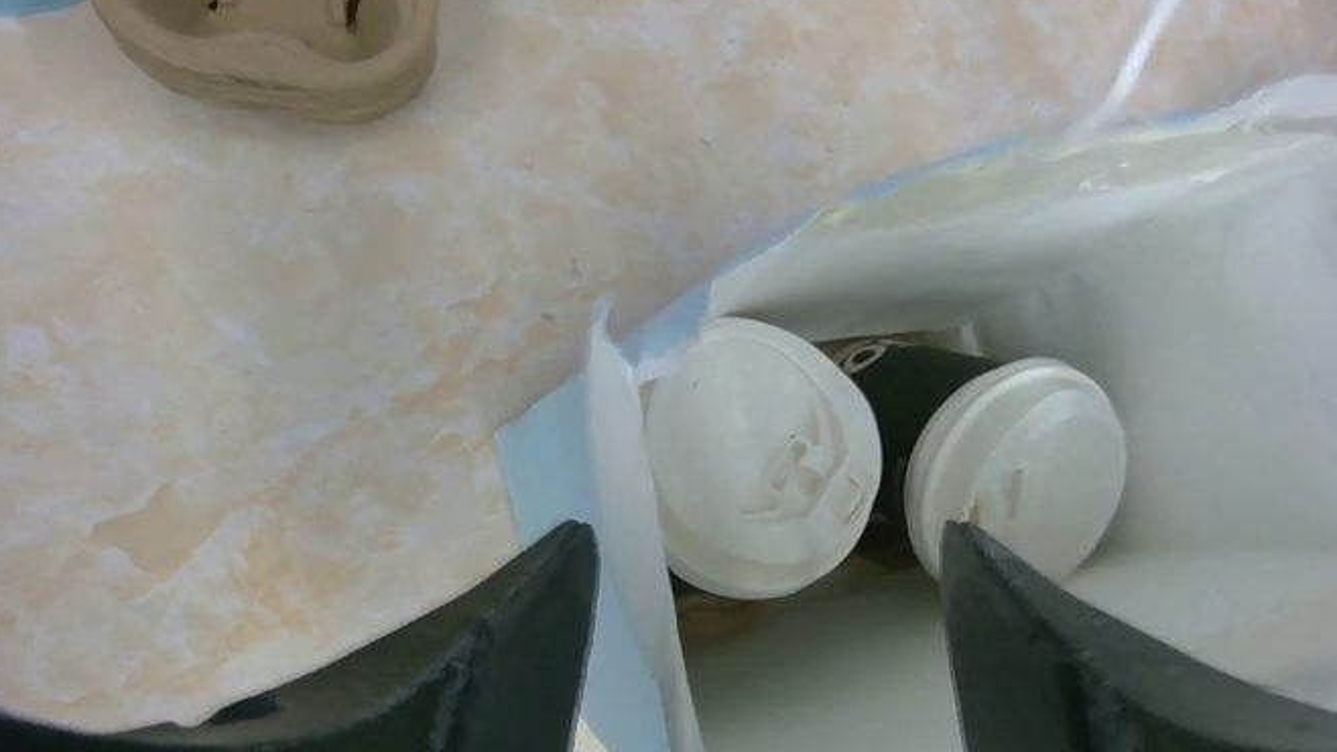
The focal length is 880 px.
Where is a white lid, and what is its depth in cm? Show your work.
Position in the image: (760, 427)
Endpoints: (740, 320), (791, 591)
Apparent span = sqrt((791 - 740)**2 + (591 - 320)**2) = 276 px
Real span ~ 8.5 cm
Distance = focal length * real span / apparent span = 880 * 8.5 / 276 = 27.1 cm
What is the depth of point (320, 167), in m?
0.354
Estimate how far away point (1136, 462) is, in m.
0.328
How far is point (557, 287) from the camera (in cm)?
38.7
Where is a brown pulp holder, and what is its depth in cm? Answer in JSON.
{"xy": [259, 55], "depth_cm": 28.4}
